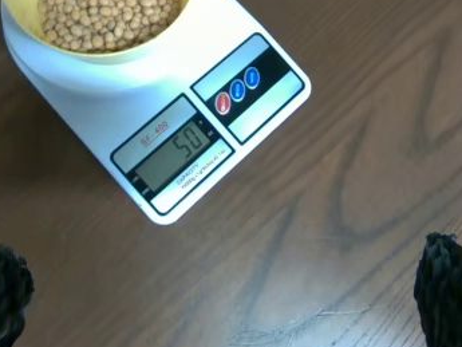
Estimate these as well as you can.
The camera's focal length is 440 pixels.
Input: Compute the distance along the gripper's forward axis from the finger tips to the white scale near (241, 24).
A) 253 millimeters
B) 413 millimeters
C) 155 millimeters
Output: A
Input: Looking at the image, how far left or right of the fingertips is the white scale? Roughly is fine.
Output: Right by 13 millimeters
